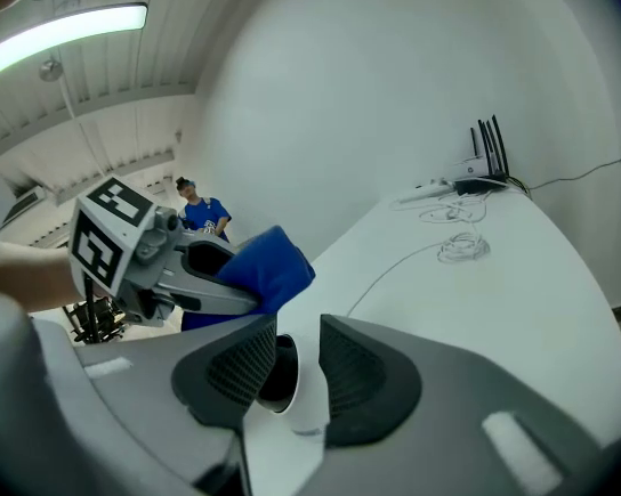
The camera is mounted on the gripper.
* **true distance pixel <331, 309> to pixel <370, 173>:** 797 millimetres
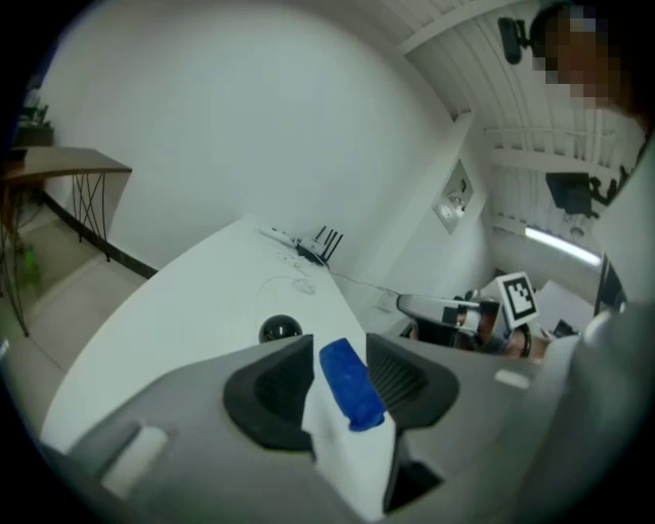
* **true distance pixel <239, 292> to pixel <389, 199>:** 1208 millimetres
